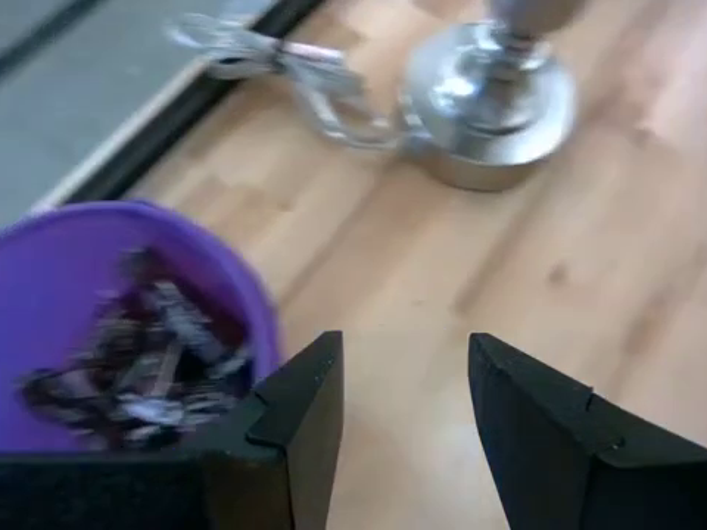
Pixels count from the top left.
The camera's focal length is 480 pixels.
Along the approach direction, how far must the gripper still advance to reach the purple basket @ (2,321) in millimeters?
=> 101 millimetres in the pointing direction.
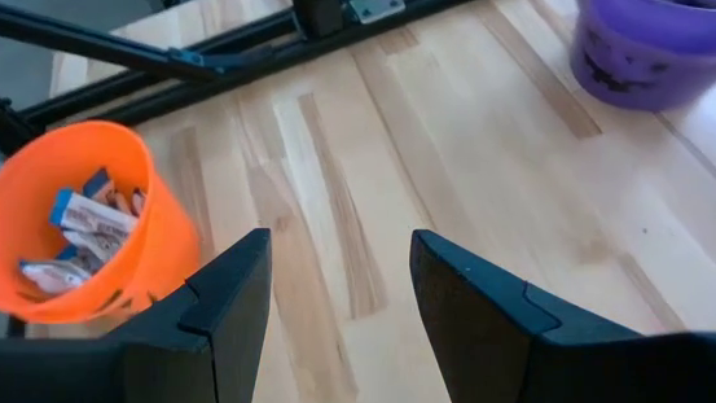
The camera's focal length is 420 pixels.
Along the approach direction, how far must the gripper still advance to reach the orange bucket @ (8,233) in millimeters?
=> 192 millimetres in the pointing direction.
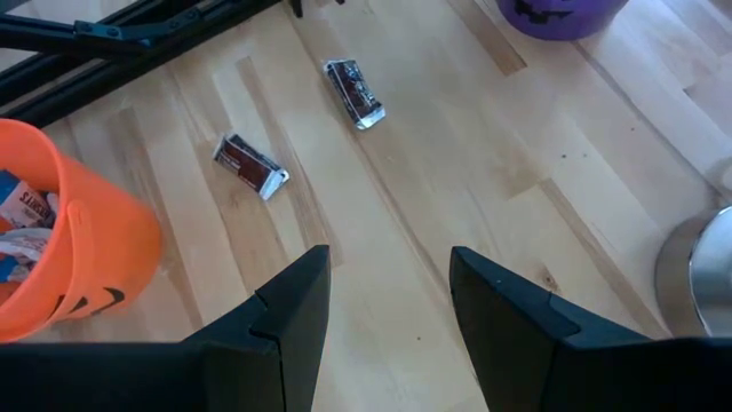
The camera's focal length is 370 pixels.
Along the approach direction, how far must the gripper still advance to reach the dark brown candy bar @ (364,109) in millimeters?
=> 244 millimetres in the pointing direction.
